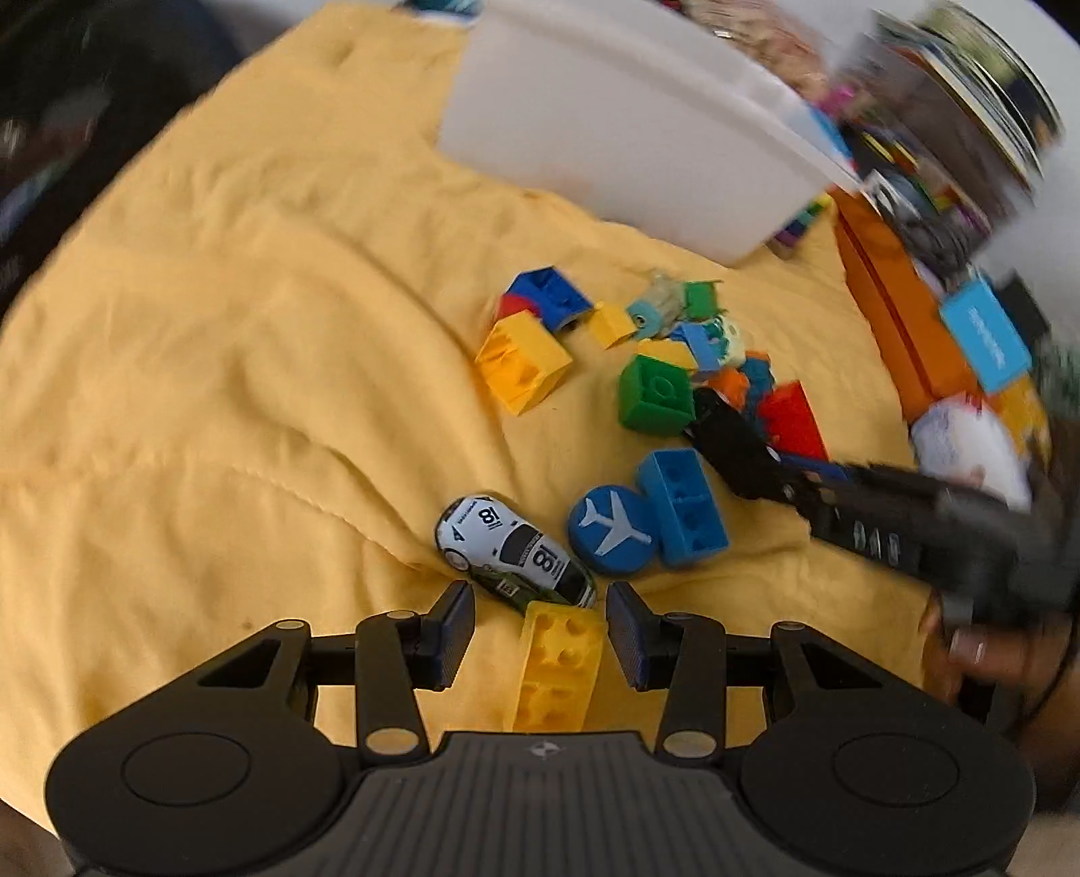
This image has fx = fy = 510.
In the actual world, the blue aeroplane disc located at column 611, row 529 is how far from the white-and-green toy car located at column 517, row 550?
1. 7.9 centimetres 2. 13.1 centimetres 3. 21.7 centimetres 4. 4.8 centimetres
4. 4.8 centimetres
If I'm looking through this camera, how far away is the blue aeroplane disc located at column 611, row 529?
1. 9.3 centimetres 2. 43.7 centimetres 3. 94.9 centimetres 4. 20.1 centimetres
4. 20.1 centimetres
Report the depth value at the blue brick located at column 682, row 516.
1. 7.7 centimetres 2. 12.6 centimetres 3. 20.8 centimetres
3. 20.8 centimetres
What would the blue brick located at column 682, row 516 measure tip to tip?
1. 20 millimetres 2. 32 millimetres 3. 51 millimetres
3. 51 millimetres
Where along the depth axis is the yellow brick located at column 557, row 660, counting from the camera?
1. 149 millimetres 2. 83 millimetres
1. 149 millimetres
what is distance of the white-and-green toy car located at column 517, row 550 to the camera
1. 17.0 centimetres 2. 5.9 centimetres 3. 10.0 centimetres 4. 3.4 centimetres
1. 17.0 centimetres
